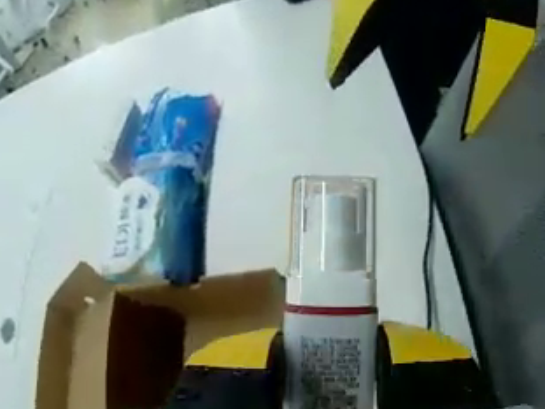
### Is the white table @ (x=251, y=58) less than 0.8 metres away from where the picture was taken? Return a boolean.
true

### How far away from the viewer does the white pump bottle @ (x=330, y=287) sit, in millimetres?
Somewhere near 106 millimetres.

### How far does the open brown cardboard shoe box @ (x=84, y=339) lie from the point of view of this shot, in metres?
0.362 metres from the camera.

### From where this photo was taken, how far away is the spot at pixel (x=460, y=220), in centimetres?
Somewhere near 34.6 centimetres.

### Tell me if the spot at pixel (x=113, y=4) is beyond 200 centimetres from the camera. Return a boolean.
true

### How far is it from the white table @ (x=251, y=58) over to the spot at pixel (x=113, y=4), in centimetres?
My estimate is 365.7 centimetres.

